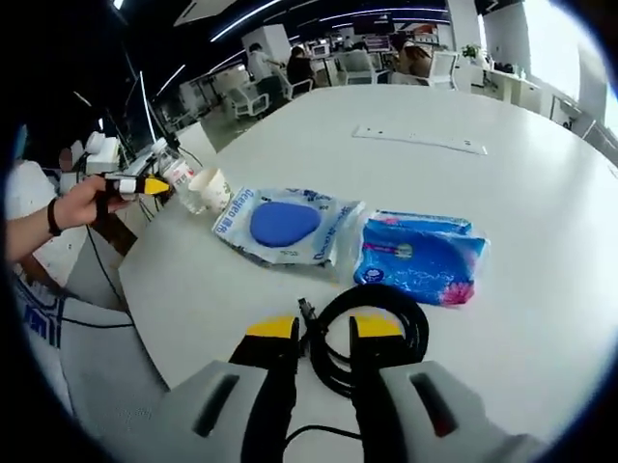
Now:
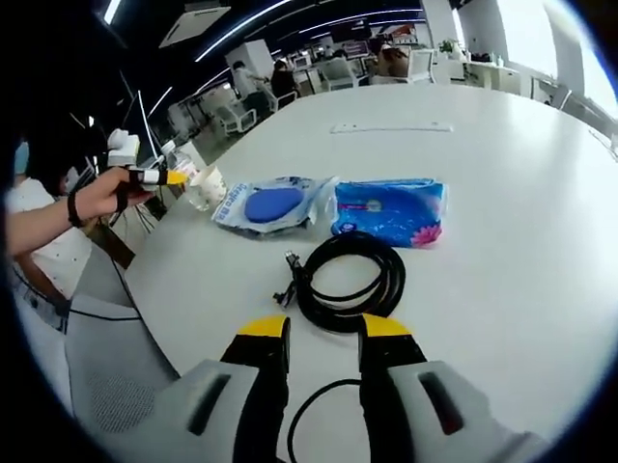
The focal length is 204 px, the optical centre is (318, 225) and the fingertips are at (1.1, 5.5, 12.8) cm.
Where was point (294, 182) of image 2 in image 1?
[309, 198]
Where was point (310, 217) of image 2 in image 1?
[330, 258]
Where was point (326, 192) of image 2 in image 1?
[351, 223]
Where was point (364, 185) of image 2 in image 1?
[397, 224]
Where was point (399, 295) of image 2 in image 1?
[422, 355]
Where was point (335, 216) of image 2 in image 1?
[359, 257]
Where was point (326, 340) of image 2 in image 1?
[338, 399]
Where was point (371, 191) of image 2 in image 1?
[405, 234]
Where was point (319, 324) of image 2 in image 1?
[333, 389]
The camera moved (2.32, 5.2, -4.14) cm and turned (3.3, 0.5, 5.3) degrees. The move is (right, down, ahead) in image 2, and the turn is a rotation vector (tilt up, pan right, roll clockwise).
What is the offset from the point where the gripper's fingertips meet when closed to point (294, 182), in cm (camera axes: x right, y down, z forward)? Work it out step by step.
Same point in image 1: (309, 198)
Lens distortion: small
Corrected for the turn = (309, 198) rotated by (-3.3, -0.5, -5.3) degrees = (305, 211)
Parallax in y = 211 - 182 = 29 px
Pixels from centre = 211 - 225 = -14 px
Depth = (focal length * move down - pixels from centre * move ahead) / parallax = (204 * 5.2 - (-14) * (-4.14)) / 29 = (1060.8 - 57.96) / 29 = 1002.84 / 29 = 34.6 cm
Right of the camera ~ -4.2 cm
Down from the camera ~ -7.4 cm
From the fingertips = (right, down, depth) - fingertips = (-4.2, -7.4, 34.6) - (1.1, 5.5, 12.8) = (-5.3, -12.9, 21.8) cm
Would the fingertips close on that exact spot? no
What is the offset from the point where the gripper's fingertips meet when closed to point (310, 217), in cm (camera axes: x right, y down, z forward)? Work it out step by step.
Same point in image 1: (330, 258)
Lens distortion: small
Corrected for the turn = (330, 258) rotated by (-3.3, -0.5, -5.3) degrees = (332, 269)
Parallax in y = 269 - 217 = 52 px
Pixels from centre = 269 - 225 = 44 px
Depth = (focal length * move down - pixels from centre * move ahead) / parallax = (204 * 5.2 - 44 * (-4.14)) / 52 = (1060.8 - (-182.16)) / 52 = 1242.96 / 52 = 23.9 cm
Right of the camera = (x - centre x) * depth / focal length = (310 - 318) * 23.9 / 204 = -0.9 cm
Down from the camera = (y - centre y) * depth / focal length = (217 - 225) * 23.9 / 204 = -0.9 cm
From the fingertips = (right, down, depth) - fingertips = (-0.9, -0.9, 23.9) - (1.1, 5.5, 12.8) = (-2.0, -6.4, 11.1) cm
Would the fingertips close on that exact spot? no
